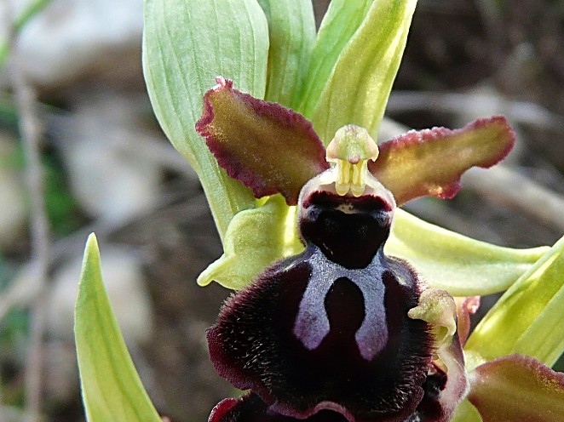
### Tell me how far into the scene the pale stone at 110,161 sits, measured from the camera.
211 mm

